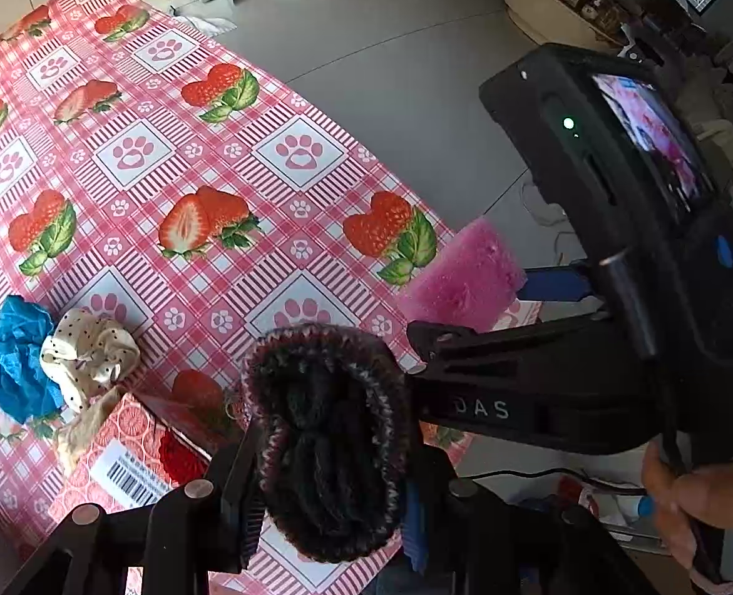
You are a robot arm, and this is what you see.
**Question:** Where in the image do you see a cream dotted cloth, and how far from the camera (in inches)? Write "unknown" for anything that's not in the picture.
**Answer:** x=89, y=356, 9 inches

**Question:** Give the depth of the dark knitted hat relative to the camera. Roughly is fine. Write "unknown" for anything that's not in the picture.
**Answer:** 3 inches

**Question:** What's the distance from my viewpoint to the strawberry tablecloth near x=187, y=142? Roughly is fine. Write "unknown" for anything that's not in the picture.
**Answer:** 13 inches

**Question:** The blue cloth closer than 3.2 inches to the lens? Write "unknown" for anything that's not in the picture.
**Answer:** no

